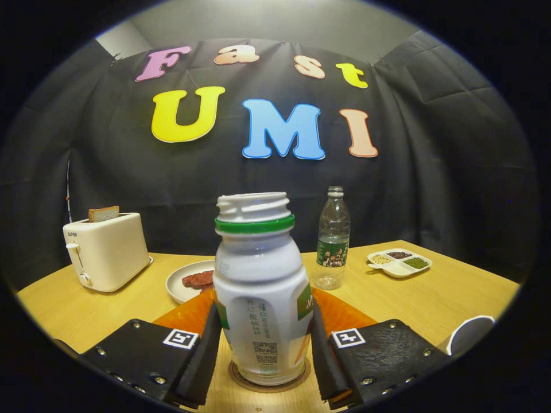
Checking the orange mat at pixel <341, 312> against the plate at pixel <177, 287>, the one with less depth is the orange mat.
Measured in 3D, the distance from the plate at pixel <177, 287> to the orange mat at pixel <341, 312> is 277 mm.
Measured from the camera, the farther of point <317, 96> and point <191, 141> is point <317, 96>.
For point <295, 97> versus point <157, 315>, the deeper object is point <295, 97>.
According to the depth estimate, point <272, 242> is 87 mm from the camera.
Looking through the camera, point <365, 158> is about 782 mm away.
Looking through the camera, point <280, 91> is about 688 mm away.
